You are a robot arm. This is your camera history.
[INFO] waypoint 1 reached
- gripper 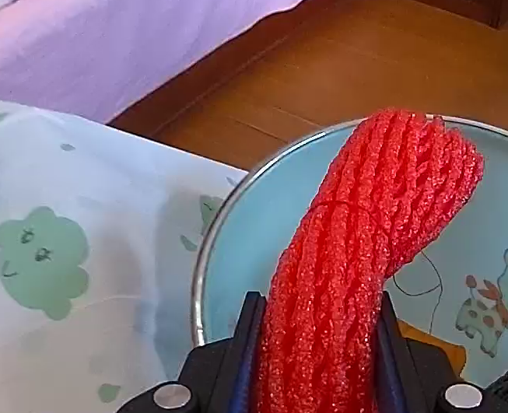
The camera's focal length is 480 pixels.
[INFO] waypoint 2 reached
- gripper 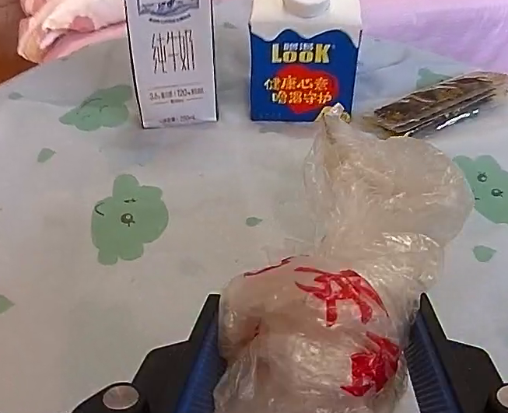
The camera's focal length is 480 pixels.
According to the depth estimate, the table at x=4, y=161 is 30.0cm from the camera.
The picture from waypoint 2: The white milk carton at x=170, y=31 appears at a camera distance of 28.7cm.
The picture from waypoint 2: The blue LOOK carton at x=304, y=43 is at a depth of 29.6cm.
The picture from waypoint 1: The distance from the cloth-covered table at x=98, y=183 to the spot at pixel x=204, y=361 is 17.0cm.
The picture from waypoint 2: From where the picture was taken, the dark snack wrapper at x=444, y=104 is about 31.9cm away.
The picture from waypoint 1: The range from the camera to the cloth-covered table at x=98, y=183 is 24.2cm.
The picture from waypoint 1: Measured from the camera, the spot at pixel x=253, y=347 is 9.6cm away.
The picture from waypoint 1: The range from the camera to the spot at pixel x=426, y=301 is 35.1cm.
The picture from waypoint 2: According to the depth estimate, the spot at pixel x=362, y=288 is 10.1cm from the camera.
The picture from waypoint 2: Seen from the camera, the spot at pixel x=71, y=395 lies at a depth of 18.7cm.
